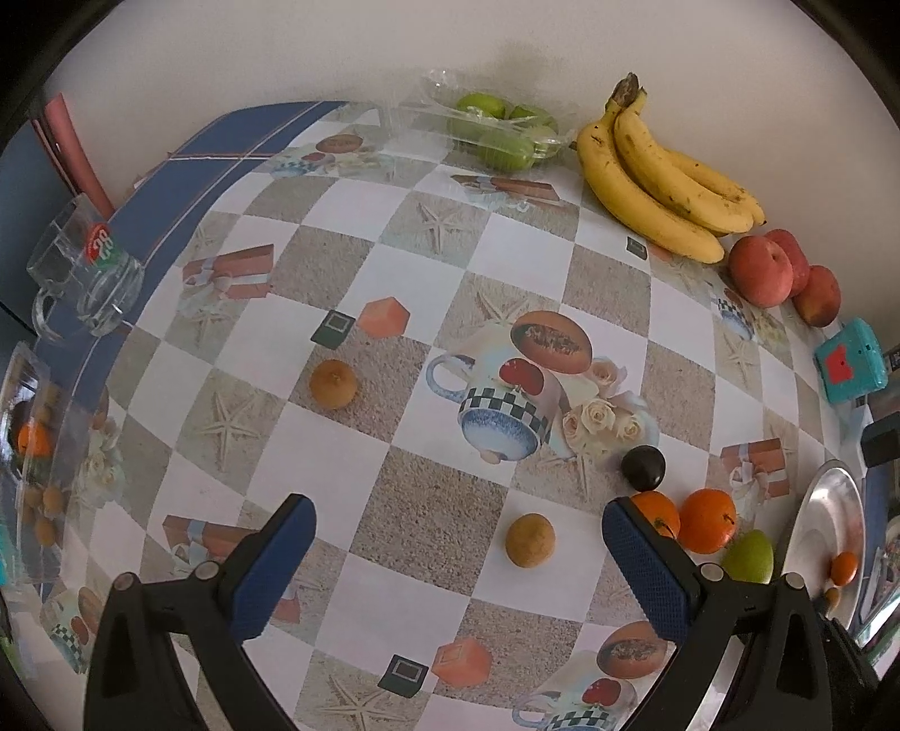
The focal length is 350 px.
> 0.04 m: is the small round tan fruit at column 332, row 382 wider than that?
No.
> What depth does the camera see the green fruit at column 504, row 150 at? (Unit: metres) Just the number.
0.238
